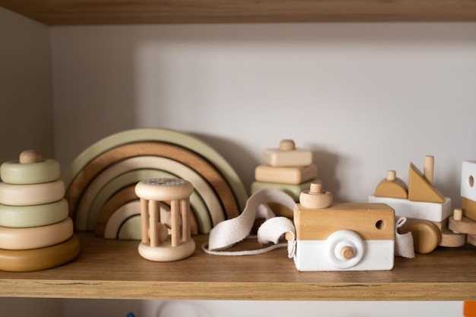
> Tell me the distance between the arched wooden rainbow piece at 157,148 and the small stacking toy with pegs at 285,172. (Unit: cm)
14.6
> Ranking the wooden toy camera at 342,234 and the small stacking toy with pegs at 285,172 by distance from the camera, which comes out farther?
small stacking toy with pegs
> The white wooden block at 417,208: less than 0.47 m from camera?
nope
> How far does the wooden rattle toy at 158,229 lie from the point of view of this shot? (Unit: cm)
71.3
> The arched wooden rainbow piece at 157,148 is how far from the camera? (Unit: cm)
79.5
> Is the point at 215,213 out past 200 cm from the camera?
nope
